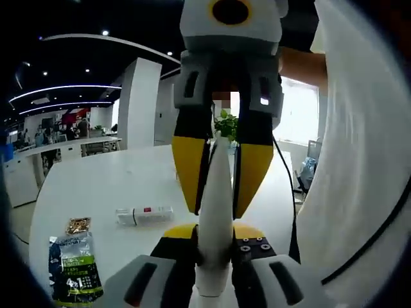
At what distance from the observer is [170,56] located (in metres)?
2.27

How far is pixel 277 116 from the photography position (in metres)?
0.09

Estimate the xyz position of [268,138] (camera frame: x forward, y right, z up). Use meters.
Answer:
(0.084, 0.038, 0.016)

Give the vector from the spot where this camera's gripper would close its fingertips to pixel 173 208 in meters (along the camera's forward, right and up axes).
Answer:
(0.180, -0.089, -0.059)

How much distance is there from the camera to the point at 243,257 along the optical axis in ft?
0.20

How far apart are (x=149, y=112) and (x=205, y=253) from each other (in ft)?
10.12

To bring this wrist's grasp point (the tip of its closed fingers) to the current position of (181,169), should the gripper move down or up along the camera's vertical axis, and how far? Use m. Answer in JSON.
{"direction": "up", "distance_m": 0.046}

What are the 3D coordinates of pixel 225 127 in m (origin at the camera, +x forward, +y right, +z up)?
(1.134, 0.115, 0.300)

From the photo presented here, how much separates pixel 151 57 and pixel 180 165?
344.0 centimetres

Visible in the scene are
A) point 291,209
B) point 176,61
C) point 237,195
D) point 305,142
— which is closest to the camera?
point 237,195

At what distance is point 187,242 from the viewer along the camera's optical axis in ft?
0.26

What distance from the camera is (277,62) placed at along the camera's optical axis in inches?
3.24

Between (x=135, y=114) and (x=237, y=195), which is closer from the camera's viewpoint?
(x=237, y=195)

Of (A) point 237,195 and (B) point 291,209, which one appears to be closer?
(A) point 237,195

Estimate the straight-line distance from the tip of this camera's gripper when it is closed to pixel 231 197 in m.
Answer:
0.04

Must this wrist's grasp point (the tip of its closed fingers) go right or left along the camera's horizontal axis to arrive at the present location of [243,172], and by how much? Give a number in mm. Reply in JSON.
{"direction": "right", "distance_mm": 23}

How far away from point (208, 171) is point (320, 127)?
2689 mm

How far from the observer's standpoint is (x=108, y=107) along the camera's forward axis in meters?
4.49

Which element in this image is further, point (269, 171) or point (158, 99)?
point (158, 99)

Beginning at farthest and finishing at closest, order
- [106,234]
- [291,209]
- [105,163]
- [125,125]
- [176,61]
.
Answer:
1. [176,61]
2. [125,125]
3. [105,163]
4. [291,209]
5. [106,234]

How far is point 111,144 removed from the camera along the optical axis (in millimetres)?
2804

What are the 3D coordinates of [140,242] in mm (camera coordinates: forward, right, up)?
(180, -123, -138)

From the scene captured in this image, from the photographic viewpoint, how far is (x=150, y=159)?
73.4cm

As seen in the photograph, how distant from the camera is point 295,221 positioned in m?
0.25

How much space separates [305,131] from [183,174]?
2.62 metres

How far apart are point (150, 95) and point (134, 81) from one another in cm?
52.0

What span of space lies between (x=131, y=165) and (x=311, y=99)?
2.82 metres
